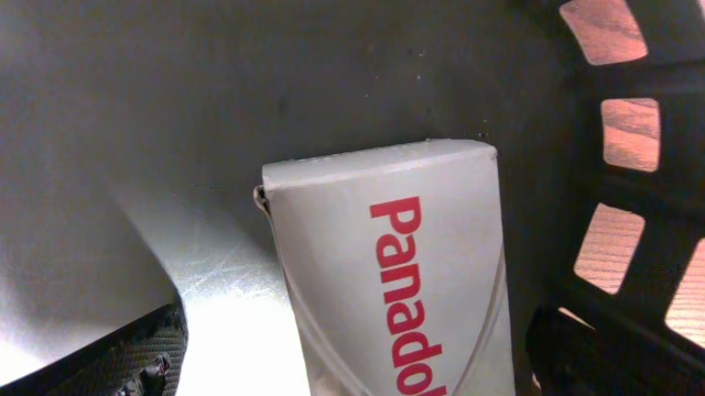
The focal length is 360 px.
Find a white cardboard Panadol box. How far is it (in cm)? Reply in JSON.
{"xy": [386, 213], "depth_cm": 7.3}
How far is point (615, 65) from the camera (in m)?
0.079
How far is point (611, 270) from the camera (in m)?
0.090
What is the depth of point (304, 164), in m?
0.080
